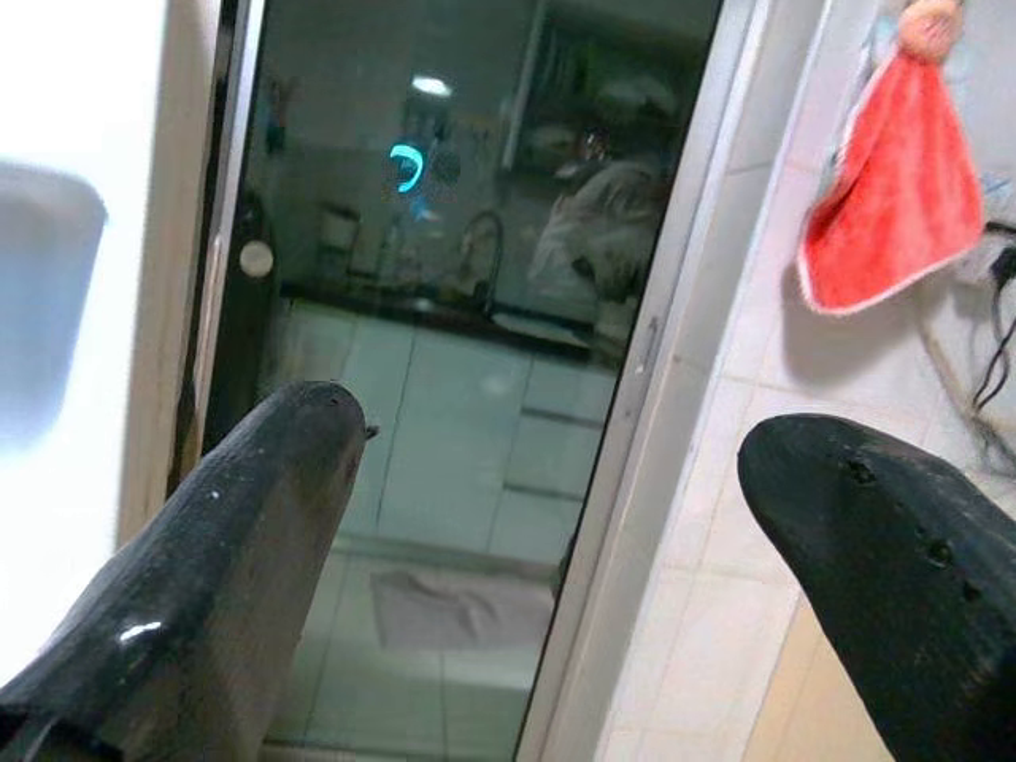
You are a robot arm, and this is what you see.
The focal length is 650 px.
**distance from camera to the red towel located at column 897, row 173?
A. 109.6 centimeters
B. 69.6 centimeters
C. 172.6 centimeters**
B

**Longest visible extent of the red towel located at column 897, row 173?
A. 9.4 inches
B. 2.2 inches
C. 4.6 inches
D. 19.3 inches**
A

